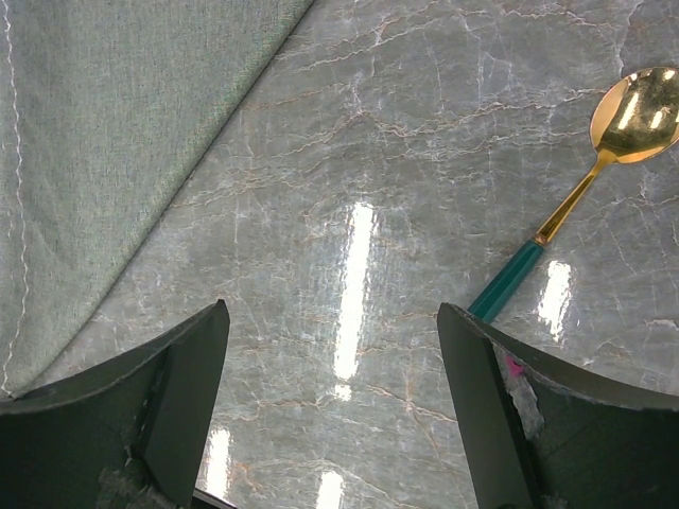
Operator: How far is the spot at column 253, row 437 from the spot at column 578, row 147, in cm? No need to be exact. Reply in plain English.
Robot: The estimated distance from the spot at column 578, row 147 to the spot at column 253, row 437 is 31 cm.
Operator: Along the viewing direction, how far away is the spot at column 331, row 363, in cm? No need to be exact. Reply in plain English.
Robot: Measured from the camera, the spot at column 331, row 363 is 30 cm away.
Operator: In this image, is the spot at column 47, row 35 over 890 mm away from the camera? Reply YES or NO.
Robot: NO
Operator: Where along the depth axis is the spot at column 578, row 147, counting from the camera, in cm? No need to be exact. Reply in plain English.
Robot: The distance between the lens and the spot at column 578, row 147 is 23 cm.
